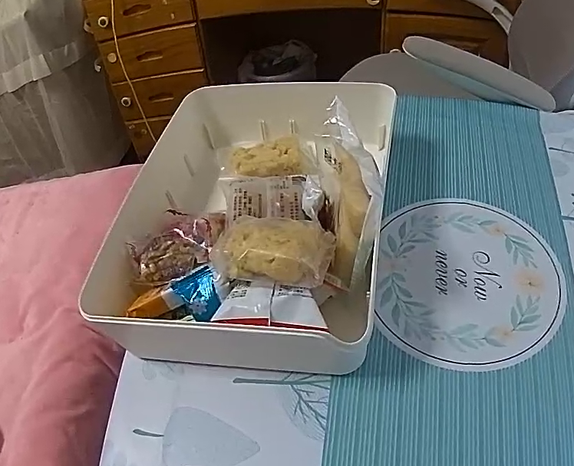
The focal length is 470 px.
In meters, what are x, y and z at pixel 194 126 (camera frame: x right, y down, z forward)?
(-0.117, -0.132, 0.569)

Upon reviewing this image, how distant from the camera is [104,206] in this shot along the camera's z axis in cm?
77.0

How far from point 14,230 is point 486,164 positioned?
804mm

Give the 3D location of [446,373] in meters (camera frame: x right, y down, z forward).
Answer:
(0.132, 0.117, 0.368)

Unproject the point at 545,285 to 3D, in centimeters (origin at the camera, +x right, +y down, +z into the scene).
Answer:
(24.9, 4.5, 40.9)

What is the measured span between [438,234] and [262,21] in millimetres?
1440

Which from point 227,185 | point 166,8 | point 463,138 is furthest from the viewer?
point 166,8

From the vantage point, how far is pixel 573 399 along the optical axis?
330 millimetres

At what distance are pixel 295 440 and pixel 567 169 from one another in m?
0.455

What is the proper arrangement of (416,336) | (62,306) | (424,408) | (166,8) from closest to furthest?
(424,408) → (416,336) → (62,306) → (166,8)

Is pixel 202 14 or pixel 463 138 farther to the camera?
pixel 202 14

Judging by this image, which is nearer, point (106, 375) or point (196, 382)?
point (196, 382)

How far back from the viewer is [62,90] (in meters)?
1.329

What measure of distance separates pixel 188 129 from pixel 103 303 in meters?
0.242

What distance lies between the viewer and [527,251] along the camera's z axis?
43.9 cm

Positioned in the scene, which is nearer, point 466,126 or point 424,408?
point 424,408

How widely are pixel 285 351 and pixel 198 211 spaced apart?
243 mm

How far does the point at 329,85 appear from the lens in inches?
20.49

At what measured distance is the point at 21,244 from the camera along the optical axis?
0.768 metres

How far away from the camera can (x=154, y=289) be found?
0.423 m

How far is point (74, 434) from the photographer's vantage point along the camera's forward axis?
1.800 ft

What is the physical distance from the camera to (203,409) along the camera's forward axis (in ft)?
1.260

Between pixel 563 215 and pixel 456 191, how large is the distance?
4.94 inches
